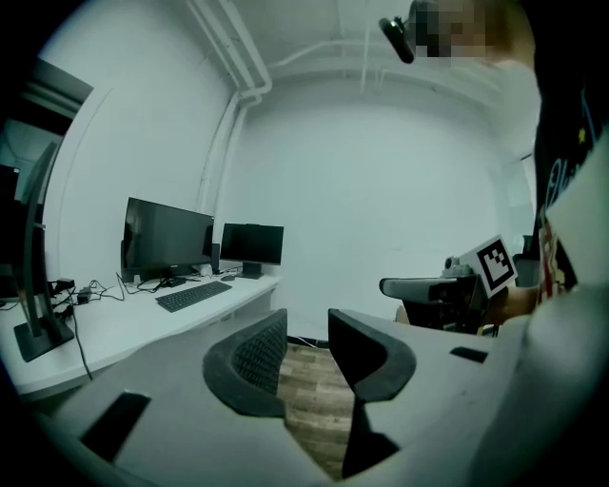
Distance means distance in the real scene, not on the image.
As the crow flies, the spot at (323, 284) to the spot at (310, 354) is 70.6 centimetres.
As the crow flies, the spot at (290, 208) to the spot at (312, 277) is 69.2 centimetres.
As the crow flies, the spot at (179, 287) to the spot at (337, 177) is 152.6 centimetres.
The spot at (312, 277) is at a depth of 131.3 centimetres.
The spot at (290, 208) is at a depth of 137.7 centimetres.
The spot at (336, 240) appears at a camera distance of 129.8 centimetres.
